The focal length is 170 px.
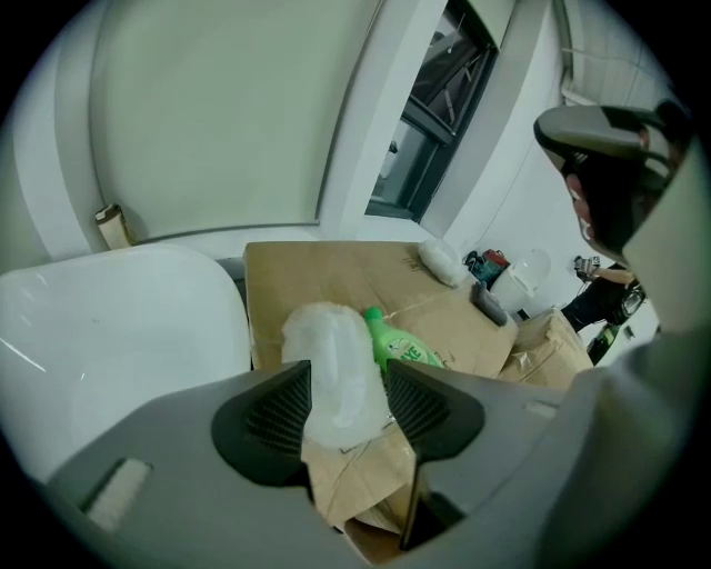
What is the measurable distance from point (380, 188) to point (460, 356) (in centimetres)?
140.7

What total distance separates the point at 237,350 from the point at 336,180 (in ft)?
1.833

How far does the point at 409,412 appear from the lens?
0.073 m

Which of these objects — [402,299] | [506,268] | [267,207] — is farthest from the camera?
[506,268]

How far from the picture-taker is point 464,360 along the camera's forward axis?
0.959 ft

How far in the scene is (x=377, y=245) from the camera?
48.8 cm

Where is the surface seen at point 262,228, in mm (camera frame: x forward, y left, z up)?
(579, 338, 206)

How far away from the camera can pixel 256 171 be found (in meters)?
0.442

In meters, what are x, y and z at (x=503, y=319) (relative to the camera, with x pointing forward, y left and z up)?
(0.400, -0.460, -0.112)

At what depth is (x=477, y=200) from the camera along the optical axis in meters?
0.946

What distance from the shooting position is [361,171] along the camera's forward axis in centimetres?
45.0

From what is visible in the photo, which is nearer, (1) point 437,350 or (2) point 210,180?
(1) point 437,350

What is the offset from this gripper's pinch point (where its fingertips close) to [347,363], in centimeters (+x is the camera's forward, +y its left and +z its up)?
(5.5, 1.3, -3.2)

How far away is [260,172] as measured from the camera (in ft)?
1.486

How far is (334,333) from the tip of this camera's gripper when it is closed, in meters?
0.074

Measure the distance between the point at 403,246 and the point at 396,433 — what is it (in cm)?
50.0

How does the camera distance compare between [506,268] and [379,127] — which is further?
[506,268]

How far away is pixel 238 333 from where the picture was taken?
227 mm

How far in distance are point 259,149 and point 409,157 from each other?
1.127 m

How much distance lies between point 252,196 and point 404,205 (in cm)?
110.9

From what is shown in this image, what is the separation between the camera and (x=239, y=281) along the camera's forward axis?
0.507 m

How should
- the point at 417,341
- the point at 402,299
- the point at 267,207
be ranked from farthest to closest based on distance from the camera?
the point at 267,207 > the point at 402,299 > the point at 417,341

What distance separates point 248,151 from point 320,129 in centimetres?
24.3

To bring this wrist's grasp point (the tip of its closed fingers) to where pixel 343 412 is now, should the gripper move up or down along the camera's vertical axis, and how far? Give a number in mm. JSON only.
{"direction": "down", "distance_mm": 73}

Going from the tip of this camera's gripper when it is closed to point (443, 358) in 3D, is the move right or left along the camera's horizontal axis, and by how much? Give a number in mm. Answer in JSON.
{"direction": "right", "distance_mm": 168}

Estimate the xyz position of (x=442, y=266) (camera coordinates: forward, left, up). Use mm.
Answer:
(445, -260, 47)

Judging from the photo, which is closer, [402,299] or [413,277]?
[402,299]
